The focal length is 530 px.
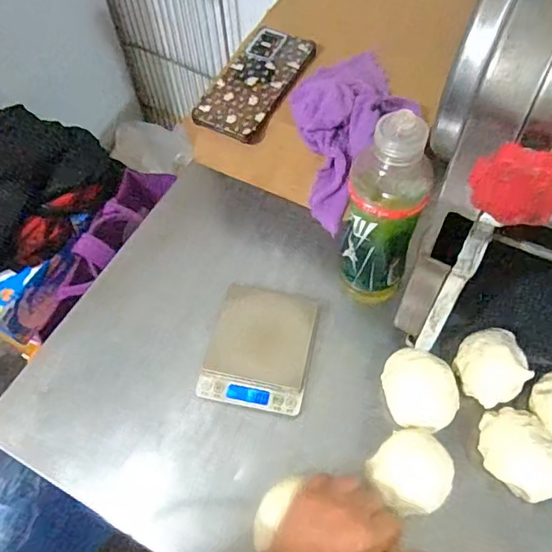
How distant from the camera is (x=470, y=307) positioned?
55.7 centimetres

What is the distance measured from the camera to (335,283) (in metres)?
0.59

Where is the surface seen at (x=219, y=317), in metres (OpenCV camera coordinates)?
(-0.059, 0.043, 0.553)

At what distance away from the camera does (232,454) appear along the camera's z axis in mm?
499

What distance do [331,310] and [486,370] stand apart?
0.17m

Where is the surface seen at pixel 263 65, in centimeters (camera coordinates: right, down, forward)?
(-1.4, -24.7, 62.4)

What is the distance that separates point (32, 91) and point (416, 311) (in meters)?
0.93

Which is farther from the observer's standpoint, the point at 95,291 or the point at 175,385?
the point at 95,291

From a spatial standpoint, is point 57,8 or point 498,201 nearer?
point 498,201

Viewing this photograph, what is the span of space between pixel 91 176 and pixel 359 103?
1.803 feet

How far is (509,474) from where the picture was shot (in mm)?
465

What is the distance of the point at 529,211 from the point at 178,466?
1.259ft

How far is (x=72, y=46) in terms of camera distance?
3.560 feet

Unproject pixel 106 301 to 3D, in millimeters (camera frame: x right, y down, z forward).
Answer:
(-188, 28, 586)

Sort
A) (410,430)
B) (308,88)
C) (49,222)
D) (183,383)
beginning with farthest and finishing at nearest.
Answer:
(49,222), (308,88), (183,383), (410,430)

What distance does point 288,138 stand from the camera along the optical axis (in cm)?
59.9

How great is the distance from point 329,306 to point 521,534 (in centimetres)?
27.2

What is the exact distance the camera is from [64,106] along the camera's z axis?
3.651ft

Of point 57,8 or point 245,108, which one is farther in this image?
point 57,8

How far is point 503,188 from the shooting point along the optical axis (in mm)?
259

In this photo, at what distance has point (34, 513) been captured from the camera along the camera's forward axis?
0.87m

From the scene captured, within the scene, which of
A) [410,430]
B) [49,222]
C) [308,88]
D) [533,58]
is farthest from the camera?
[49,222]

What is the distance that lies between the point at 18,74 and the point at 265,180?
711mm
